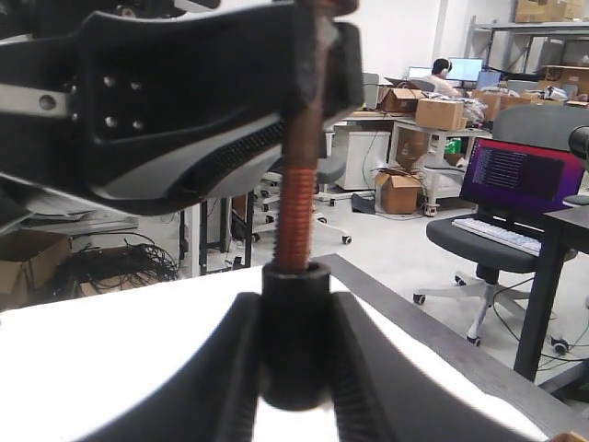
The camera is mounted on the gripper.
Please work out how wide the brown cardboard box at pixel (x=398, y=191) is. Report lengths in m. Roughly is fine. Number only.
0.3
